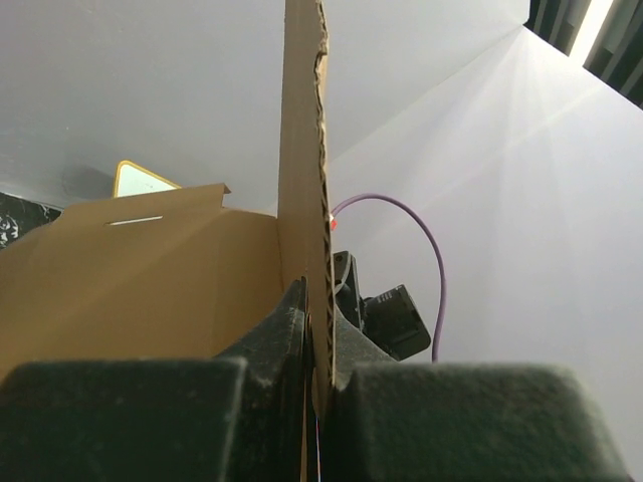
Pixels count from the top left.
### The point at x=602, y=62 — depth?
253.3 cm.

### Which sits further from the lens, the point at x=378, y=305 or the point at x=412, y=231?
The point at x=412, y=231.

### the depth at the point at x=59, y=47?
49.1 cm.

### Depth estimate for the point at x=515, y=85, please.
86.6 cm.

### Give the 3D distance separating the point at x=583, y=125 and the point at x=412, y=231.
40.2 cm.

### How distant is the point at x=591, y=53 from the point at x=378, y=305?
300.6 cm.

